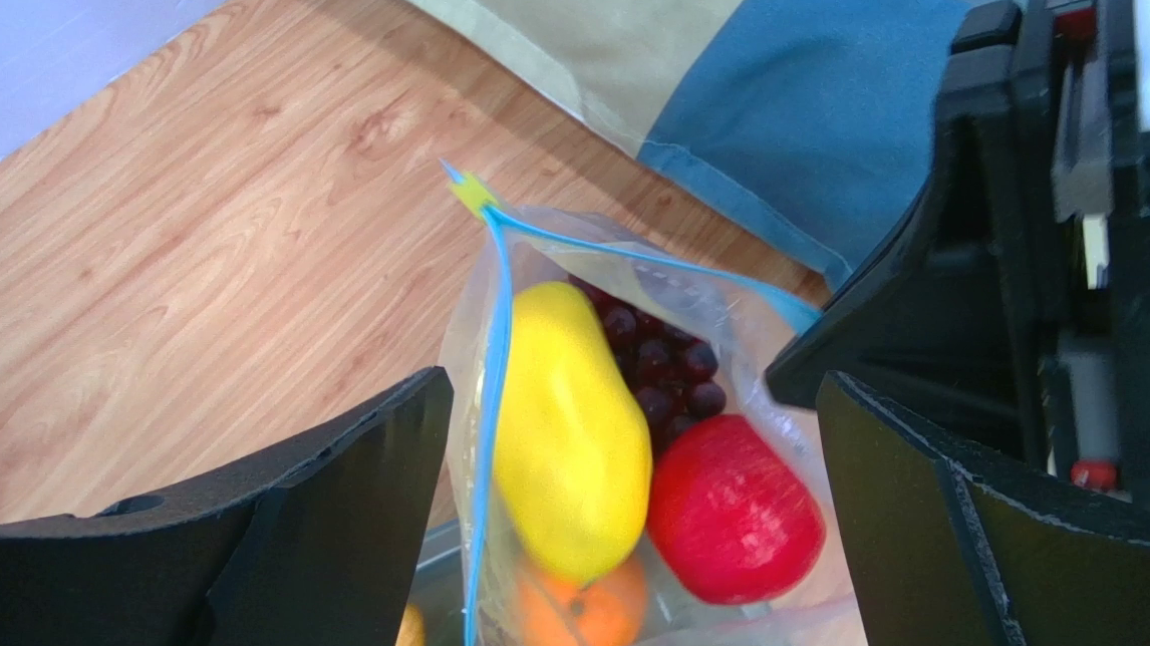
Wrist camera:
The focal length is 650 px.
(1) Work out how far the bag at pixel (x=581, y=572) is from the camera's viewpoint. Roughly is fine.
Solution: 26 cm
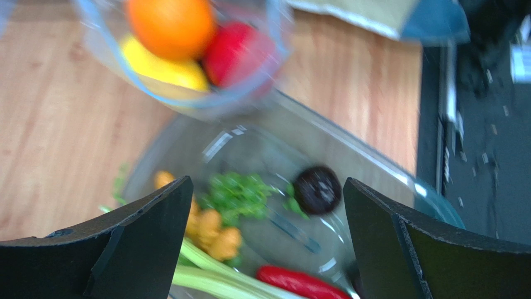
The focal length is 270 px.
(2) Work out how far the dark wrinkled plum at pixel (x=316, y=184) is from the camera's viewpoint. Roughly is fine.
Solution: 32 cm
